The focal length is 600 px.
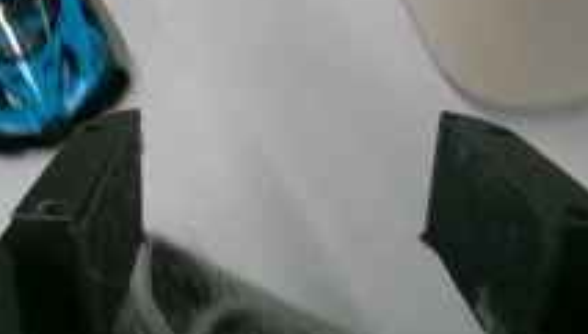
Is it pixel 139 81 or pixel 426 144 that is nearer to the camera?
pixel 426 144

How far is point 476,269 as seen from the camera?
0.307 ft

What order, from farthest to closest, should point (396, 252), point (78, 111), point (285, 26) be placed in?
point (285, 26) > point (78, 111) > point (396, 252)

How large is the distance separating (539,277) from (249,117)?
172 millimetres

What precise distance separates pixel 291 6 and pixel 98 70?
3.52 inches

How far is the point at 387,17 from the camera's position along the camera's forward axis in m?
0.26

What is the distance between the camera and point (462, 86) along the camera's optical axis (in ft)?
0.78

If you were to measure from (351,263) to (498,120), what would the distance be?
0.08 metres

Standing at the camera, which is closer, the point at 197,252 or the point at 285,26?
the point at 197,252

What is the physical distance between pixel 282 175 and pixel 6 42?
0.13 metres

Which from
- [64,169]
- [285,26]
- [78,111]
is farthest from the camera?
[285,26]

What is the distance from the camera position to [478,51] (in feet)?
0.80

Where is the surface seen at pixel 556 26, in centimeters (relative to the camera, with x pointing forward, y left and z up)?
(24.7, -10.4, 5.7)

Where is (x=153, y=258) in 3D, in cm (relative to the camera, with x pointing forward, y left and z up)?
(20.7, 4.9, -3.1)

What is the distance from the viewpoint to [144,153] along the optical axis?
236 mm

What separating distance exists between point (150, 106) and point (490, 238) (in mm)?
182

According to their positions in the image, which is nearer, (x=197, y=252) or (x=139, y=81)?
(x=197, y=252)

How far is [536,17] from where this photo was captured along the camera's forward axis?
0.25 m

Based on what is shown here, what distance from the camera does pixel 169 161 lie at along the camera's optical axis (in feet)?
0.77

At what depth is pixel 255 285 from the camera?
8.22 inches

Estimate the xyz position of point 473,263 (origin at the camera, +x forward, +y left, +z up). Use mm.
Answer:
(95, -26, -14)

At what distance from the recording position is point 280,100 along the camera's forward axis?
0.794ft

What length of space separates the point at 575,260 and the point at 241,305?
0.459 ft
